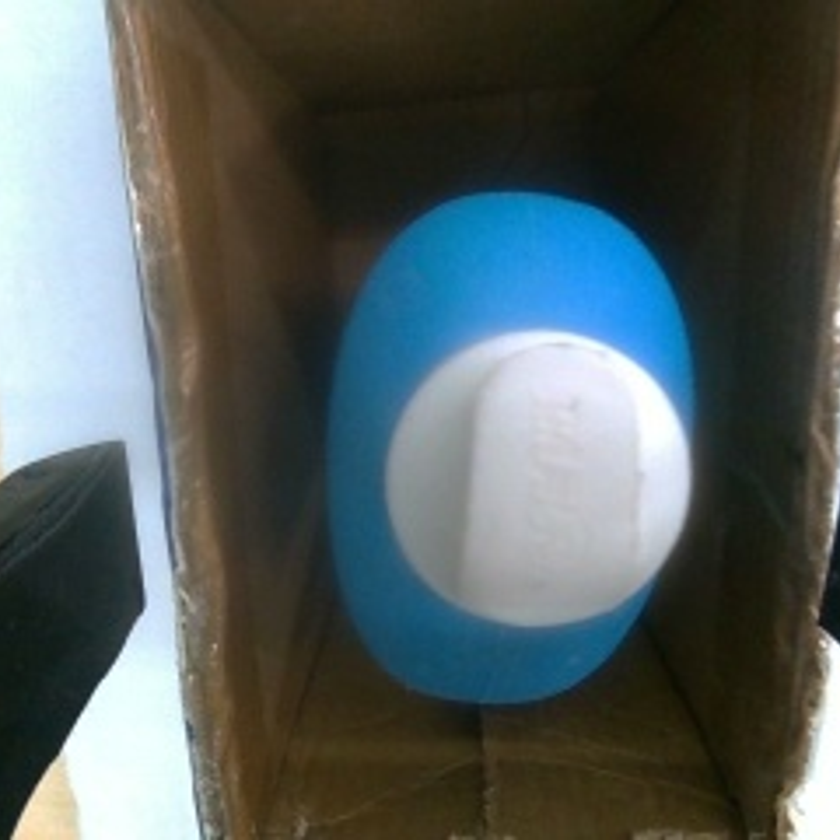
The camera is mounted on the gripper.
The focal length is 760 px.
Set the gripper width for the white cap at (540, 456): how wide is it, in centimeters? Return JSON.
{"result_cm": 3.1}
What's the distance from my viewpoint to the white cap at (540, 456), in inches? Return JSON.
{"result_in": 2.9}
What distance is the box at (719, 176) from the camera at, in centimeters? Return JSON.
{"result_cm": 13.6}
